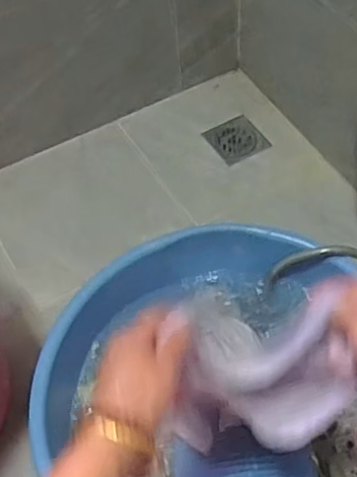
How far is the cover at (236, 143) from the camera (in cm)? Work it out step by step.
Opposite edges: (201, 134), (271, 145)
Real size ≈ 14.0 cm
Size in the image = √((271 - 201)² + (145 - 134)²) = 71 px
Focal length ≈ 600 px
Depth = focal length × real size / size in the image = 600 × 14.0 / 71 = 118.3 cm
